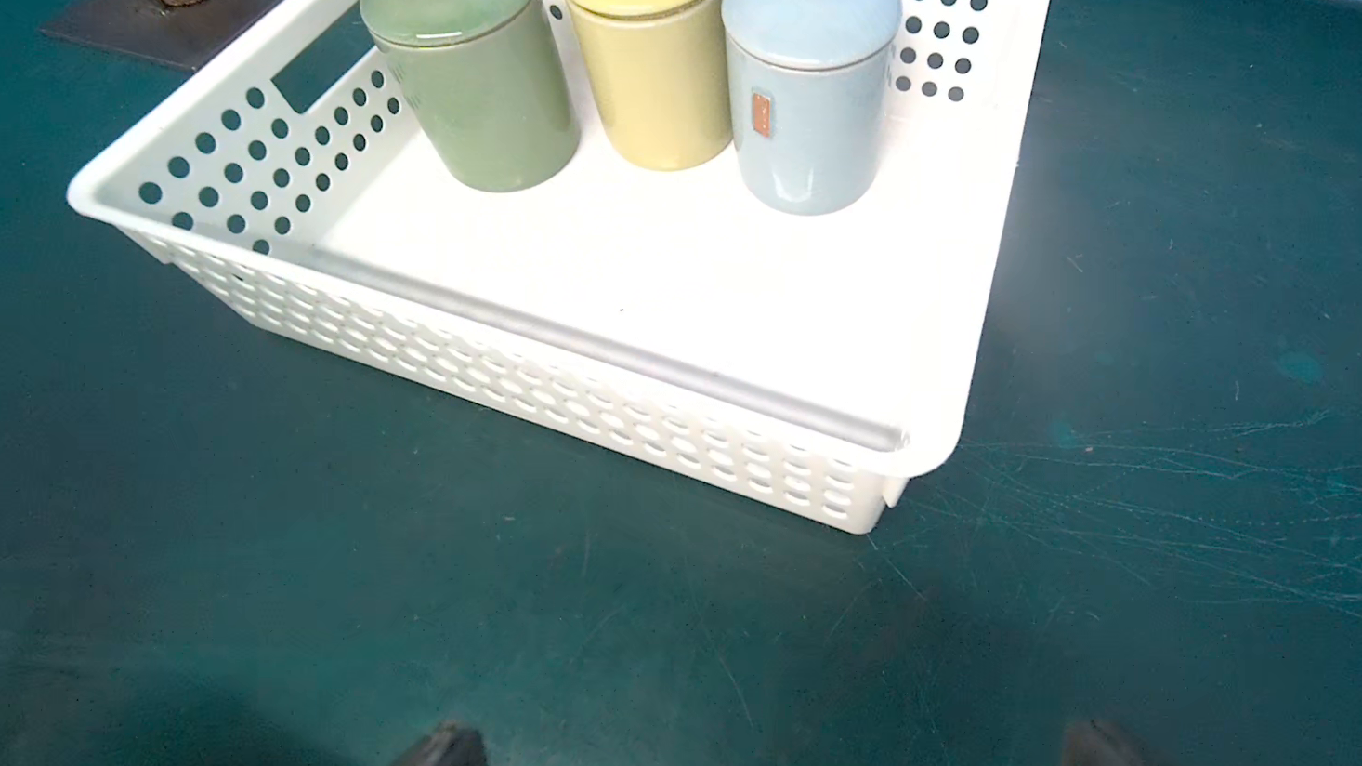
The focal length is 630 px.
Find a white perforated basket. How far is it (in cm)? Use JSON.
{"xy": [606, 407], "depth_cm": 23.8}
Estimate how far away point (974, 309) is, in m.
0.217
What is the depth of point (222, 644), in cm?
23.9
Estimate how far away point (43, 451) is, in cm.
27.7
